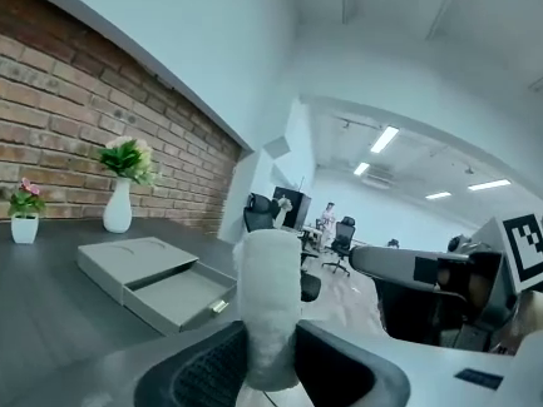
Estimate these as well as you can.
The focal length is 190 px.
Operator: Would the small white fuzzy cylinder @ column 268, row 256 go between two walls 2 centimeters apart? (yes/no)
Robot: No
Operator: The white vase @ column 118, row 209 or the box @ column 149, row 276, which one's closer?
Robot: The box is in front.
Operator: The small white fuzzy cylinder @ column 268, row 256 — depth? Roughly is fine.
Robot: 9 centimeters from the camera.
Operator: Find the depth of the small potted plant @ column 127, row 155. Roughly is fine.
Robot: 53 centimeters.
